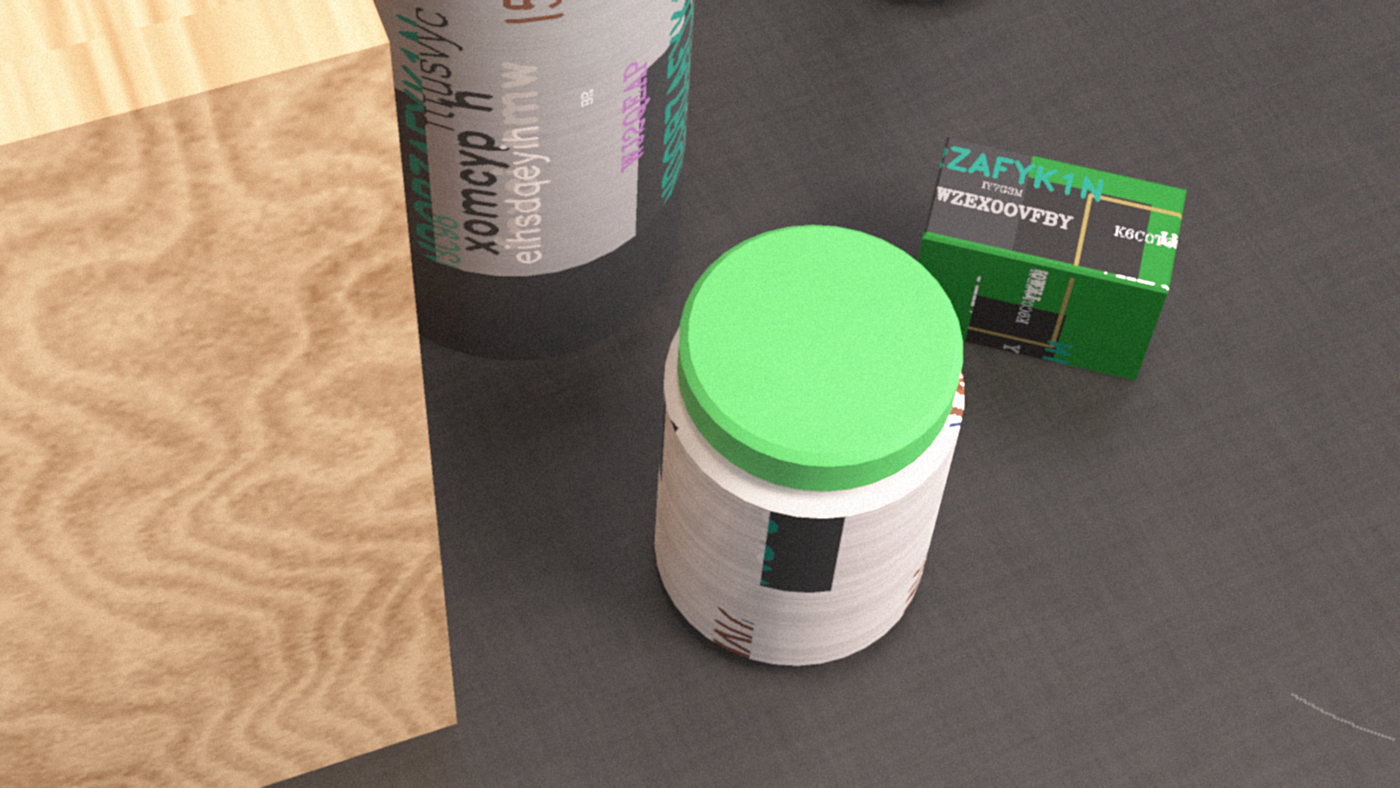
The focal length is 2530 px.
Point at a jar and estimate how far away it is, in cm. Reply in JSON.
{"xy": [805, 442], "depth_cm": 53.5}
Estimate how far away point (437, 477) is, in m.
0.64
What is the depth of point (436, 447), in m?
0.65
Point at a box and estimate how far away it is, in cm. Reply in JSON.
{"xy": [1051, 255], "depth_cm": 63.4}
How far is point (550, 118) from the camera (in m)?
0.57
